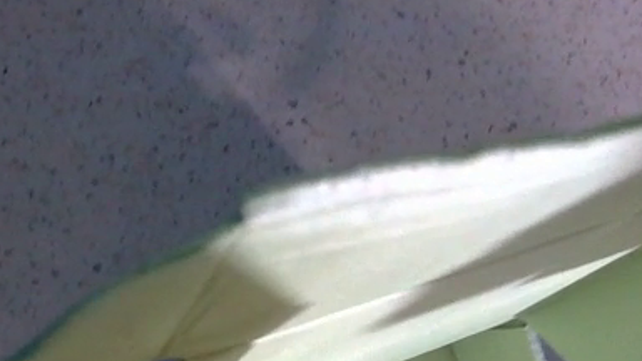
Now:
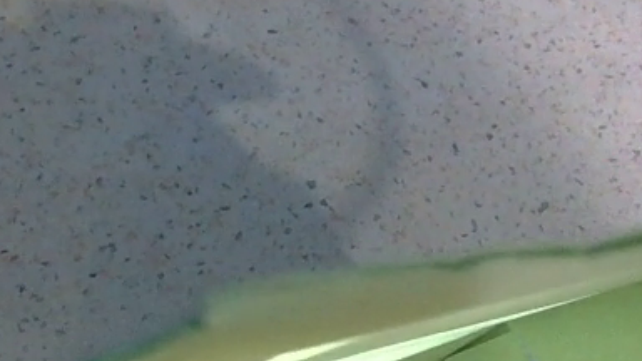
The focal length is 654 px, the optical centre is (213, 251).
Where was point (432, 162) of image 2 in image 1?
[406, 86]
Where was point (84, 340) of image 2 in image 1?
[87, 237]
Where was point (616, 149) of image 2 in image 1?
[584, 75]
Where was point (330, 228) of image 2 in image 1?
[310, 143]
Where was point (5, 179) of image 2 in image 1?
[15, 98]
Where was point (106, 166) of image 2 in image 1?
[105, 87]
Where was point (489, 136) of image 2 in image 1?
[461, 62]
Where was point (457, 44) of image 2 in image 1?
out of view
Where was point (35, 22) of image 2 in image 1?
out of view
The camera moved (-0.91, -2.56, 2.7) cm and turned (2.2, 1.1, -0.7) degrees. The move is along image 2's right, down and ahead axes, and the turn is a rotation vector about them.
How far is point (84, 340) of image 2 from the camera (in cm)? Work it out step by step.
Match in image 1: (87, 237)
Lens distortion: small
Corrected for the turn = (87, 237) rotated by (-2.2, -1.1, 0.7) degrees = (74, 260)
Parallax in y = 260 - 340 = -80 px
Pixels from centre = 260 - 251 = 9 px
Depth = (focal length · move down - pixels from centre · move ahead) / parallax = (654 · (-2.56) - 9 · 2.7) / (-80) = (-1674.24 - 24.3) / (-80) = -1698.54 / (-80) = 21.2 cm
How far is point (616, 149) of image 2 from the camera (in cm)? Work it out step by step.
Match in image 1: (584, 75)
Lens distortion: small
Corrected for the turn = (584, 75) rotated by (-2.2, -1.1, 0.7) degrees = (566, 108)
Parallax in x = 566 - 616 = -50 px
Pixels from centre = 566 - 213 = 353 px
Depth = (focal length · move right - pixels from centre · move ahead) / parallax = (654 · (-0.91) - 353 · 2.7) / (-50) = (-595.14 - 953.1) / (-50) = -1548.24 / (-50) = 31.0 cm
